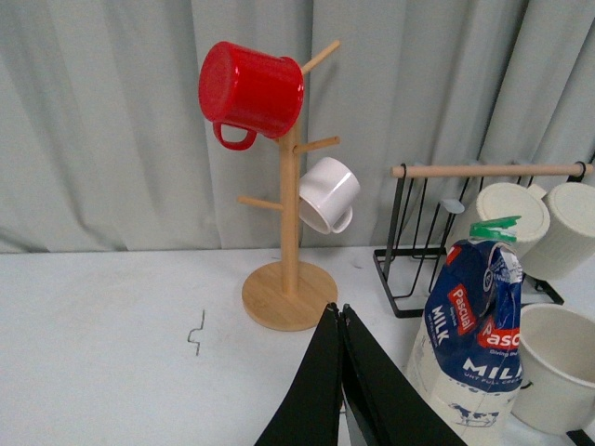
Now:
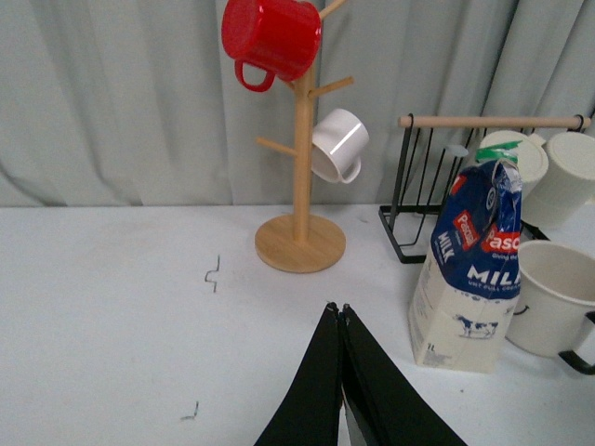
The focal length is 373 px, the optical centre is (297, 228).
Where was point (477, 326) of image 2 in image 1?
[475, 416]
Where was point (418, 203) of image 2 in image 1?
[415, 246]
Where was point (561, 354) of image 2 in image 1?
[569, 433]
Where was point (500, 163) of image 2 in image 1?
[497, 249]
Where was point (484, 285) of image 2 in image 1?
[482, 379]
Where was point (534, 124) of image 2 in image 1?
[533, 173]
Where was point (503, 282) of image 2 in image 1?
[503, 377]
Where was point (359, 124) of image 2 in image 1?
[348, 174]
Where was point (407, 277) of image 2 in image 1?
[402, 334]
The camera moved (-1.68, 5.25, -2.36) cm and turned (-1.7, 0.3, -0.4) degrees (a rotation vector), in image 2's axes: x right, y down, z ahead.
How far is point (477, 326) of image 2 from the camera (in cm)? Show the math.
Match in image 1: (475, 416)
Lens distortion: small
Without the rotation = (475, 416) rotated by (1.7, -0.3, 0.4) degrees = (469, 403)
Disparity in y = 403 − 326 = 77 px
Pixels from centre = 403 − 228 = 175 px
Depth = (focal length × move down − pixels from centre × move ahead) / disparity = (373 × 5.25 − 175 × (-2.36)) / 77 = (1958.25 − (-413)) / 77 = 2371.25 / 77 = 30.8 cm
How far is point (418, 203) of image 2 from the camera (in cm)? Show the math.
Match in image 1: (415, 246)
Lens distortion: small
Without the rotation = (415, 246) rotated by (1.7, -0.3, 0.4) degrees = (413, 236)
Disparity in y = 236 − 203 = 33 px
Pixels from centre = 236 − 228 = 8 px
Depth = (focal length × move down − pixels from centre × move ahead) / disparity = (373 × 5.25 − 8 × (-2.36)) / 33 = (1958.25 − (-18.88)) / 33 = 1977.13 / 33 = 59.9 cm
